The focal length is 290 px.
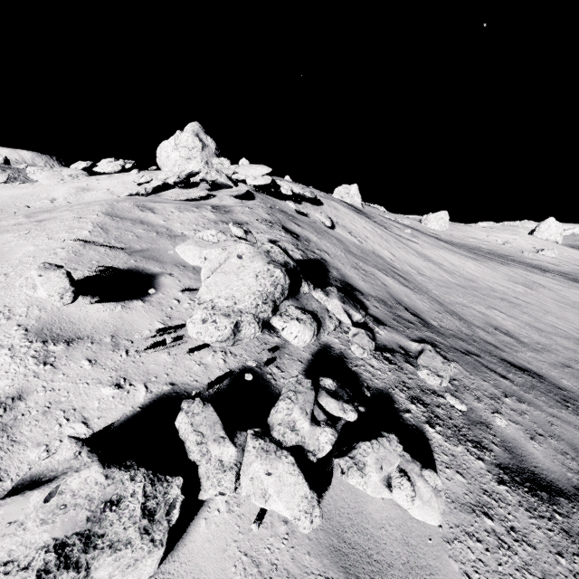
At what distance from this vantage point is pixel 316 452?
2344mm

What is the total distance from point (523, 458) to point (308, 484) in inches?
123

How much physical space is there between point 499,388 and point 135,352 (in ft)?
17.9

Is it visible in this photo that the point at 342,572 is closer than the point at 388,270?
Yes

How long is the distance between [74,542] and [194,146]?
16.5 metres

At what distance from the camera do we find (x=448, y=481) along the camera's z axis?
285 cm

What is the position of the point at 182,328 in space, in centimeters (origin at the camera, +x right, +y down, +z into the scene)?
(-129, 47, 347)

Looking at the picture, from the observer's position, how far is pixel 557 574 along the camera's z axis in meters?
2.42

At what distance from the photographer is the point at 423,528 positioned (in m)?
2.38

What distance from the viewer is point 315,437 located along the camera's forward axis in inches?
95.1

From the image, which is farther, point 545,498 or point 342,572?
point 545,498

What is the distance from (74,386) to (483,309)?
1160 centimetres

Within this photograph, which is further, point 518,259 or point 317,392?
point 518,259

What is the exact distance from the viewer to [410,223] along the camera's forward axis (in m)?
37.2

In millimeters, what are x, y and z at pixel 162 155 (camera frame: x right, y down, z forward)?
(-6627, -7004, 15094)

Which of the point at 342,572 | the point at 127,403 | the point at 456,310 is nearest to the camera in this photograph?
the point at 342,572

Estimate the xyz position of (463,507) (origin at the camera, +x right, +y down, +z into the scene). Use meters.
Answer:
(1.60, 2.01, 2.66)

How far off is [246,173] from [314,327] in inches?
388

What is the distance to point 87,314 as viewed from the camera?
319cm

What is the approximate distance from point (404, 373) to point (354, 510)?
2303 millimetres

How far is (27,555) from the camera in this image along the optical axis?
4.40 feet

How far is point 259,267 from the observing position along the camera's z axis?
3.39 metres

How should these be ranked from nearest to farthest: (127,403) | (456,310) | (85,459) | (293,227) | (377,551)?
(85,459) → (377,551) → (127,403) → (293,227) → (456,310)
